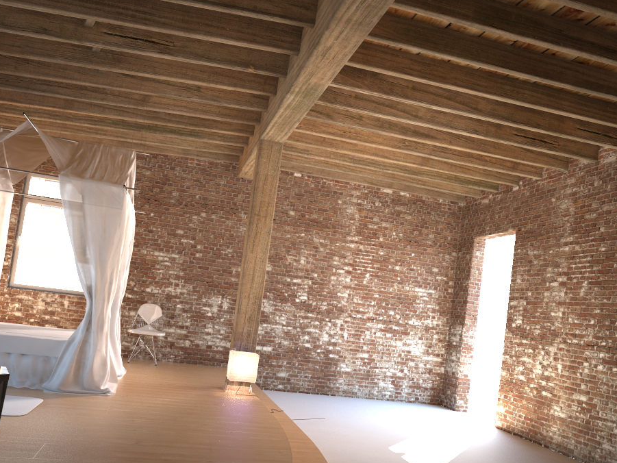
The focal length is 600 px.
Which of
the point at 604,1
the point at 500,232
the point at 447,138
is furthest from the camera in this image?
the point at 500,232

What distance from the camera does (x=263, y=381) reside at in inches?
390

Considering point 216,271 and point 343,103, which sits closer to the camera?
point 343,103

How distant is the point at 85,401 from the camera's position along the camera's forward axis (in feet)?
18.0

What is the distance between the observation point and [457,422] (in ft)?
28.8

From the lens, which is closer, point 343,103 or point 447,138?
point 343,103

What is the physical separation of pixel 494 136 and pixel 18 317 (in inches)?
287

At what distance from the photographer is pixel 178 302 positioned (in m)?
9.74

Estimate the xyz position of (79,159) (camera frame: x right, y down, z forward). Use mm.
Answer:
(-2477, -767, 6700)

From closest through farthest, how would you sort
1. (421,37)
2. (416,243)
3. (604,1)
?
(604,1) < (421,37) < (416,243)

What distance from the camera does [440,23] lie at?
5.24m

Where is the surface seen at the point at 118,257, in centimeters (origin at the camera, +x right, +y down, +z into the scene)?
(-195, 28, 628)

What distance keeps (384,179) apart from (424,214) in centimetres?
127

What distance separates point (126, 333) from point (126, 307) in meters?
0.41

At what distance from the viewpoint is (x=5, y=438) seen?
393cm

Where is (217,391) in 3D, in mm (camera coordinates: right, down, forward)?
(-1072, 1896, 7078)

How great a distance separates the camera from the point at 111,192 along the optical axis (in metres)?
6.28

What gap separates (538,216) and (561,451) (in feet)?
10.7

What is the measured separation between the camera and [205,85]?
6.64 m

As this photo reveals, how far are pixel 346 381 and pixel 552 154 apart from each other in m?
4.93

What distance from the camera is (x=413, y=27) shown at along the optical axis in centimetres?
523

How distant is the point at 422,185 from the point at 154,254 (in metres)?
4.56
